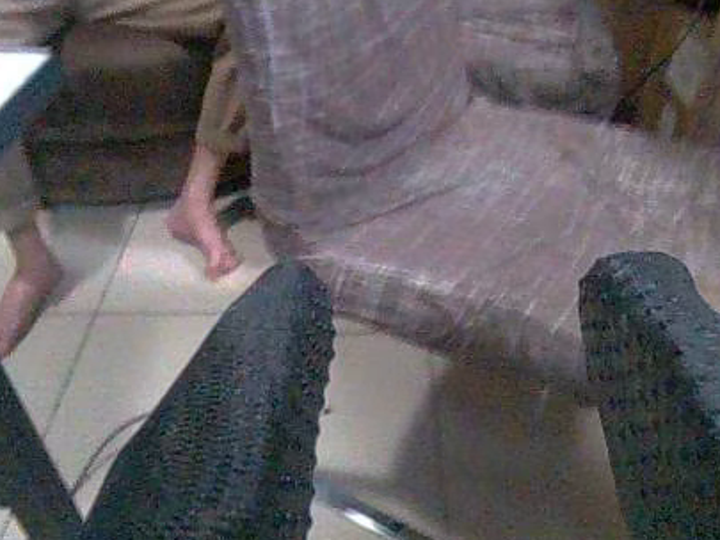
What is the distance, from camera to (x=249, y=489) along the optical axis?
6.3 cm

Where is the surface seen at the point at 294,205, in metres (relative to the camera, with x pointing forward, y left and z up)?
(0.653, 0.059, 0.059)

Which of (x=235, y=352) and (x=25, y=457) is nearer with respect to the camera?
(x=235, y=352)

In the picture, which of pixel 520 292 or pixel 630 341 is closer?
pixel 630 341

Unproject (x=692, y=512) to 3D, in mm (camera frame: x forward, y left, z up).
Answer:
(67, -31, -23)

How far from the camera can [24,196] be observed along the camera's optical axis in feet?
3.531

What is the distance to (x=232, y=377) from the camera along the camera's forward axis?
7.3cm

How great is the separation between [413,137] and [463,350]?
0.262 m

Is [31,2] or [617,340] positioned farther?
[31,2]

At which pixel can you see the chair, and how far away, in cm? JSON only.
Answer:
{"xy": [406, 132], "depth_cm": 76.7}

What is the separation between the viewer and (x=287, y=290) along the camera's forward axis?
90 mm

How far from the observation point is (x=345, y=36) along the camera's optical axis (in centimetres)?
66.6

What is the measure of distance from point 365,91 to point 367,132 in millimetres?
40

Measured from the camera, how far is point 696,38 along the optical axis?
3.938 ft

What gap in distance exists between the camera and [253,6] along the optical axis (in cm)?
56.8

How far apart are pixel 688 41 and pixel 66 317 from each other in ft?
3.744

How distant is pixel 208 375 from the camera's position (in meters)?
0.075

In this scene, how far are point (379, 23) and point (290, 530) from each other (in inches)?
27.37
